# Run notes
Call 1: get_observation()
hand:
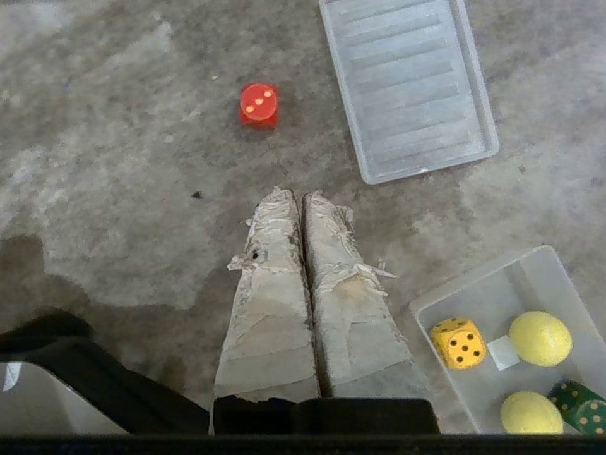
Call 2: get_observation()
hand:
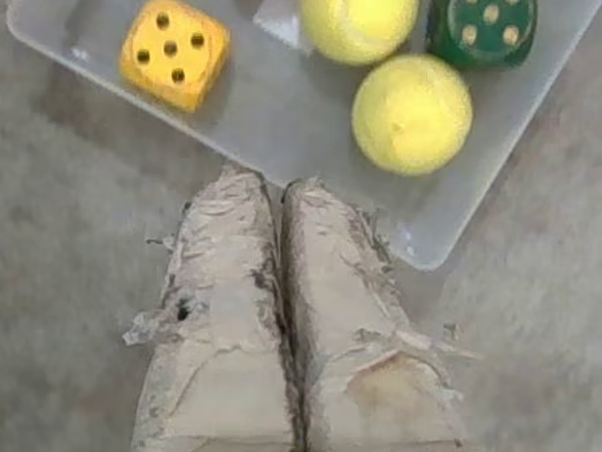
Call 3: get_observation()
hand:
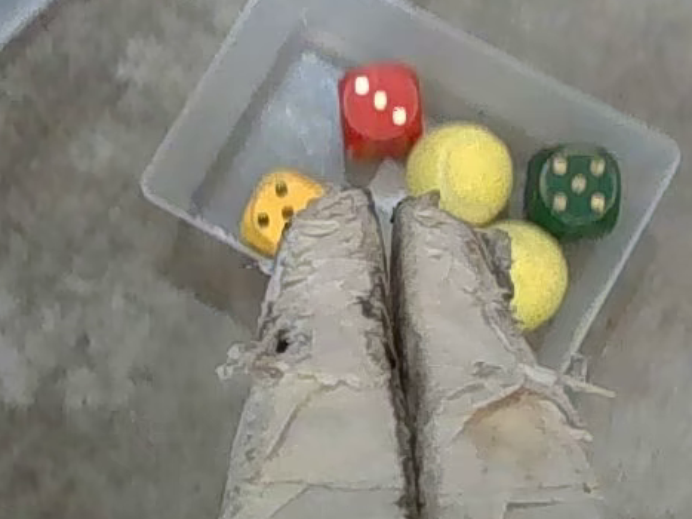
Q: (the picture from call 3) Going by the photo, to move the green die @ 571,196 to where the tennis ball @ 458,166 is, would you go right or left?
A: Left.
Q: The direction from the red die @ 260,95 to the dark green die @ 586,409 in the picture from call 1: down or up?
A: Down.
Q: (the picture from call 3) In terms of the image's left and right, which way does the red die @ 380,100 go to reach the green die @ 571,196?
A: Right.
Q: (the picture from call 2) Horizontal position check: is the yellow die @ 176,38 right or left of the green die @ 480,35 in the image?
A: Left.
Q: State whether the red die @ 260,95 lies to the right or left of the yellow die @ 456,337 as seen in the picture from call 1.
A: Left.
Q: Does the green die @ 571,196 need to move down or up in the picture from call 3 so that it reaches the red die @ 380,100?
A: Up.
